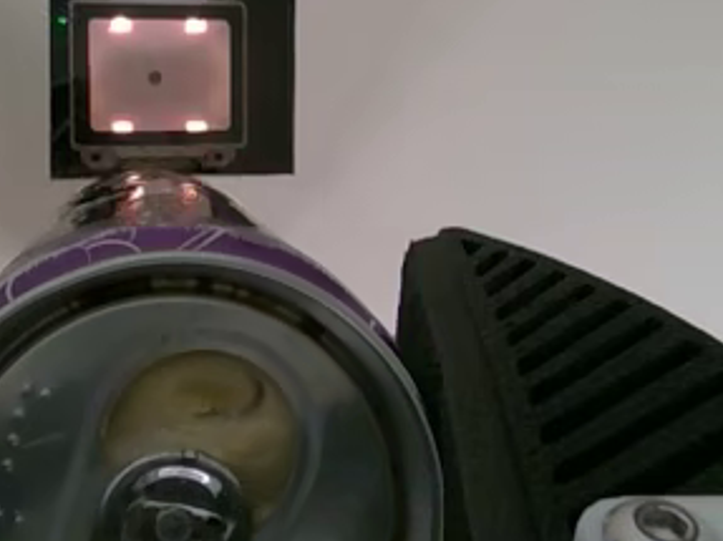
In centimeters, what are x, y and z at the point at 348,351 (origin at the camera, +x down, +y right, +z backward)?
(0.8, -0.2, -10.1)

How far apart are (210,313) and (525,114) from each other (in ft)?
0.741

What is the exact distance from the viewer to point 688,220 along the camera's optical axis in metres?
0.329

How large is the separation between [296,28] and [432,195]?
0.214 feet

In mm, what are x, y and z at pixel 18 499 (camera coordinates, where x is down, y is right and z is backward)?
(23, -34, -96)

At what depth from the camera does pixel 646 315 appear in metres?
0.103

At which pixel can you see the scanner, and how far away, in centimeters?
[159, 76], 27.3 centimeters

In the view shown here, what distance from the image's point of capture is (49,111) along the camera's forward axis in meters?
0.268

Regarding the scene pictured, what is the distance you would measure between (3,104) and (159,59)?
0.046 metres

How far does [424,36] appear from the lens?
0.968 ft

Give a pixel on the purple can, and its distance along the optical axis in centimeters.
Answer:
[170,527], 9.8 centimeters

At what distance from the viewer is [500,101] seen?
305 mm

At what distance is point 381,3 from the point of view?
290 millimetres

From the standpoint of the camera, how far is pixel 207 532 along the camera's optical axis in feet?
0.324

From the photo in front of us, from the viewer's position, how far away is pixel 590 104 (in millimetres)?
313
